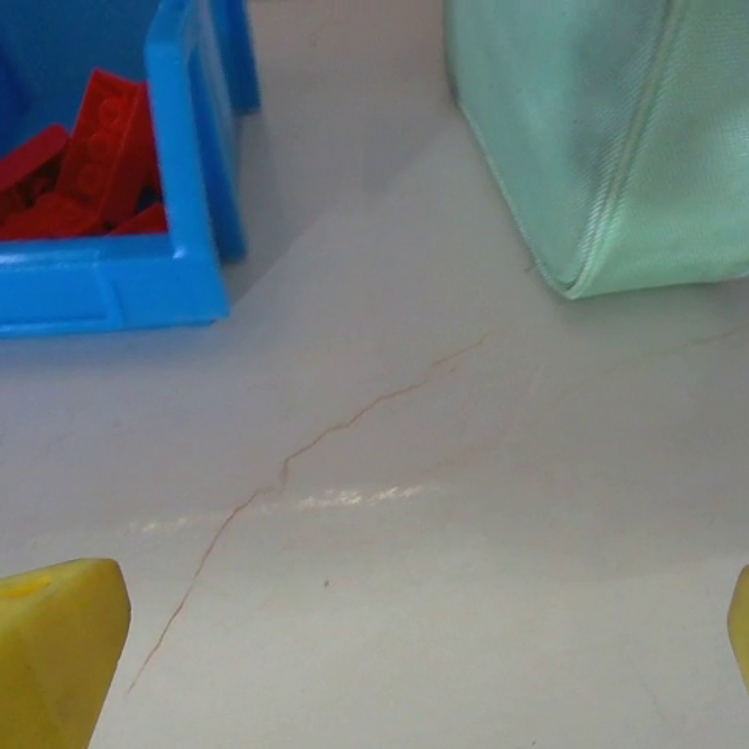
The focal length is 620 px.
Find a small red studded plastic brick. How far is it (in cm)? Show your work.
Location: (8, 188)
Edge pixels: (5, 156), (34, 200)
Apparent size = √((34 − 5)² + (200 − 156)²) = 53 px
Real size ≈ 2.4 cm
Distance = focal length × real size ÷ apparent size = 620 × 2.4 ÷ 53 = 28.1 cm
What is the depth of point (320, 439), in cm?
23.3
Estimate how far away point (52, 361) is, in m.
0.252
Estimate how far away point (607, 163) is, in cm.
21.2
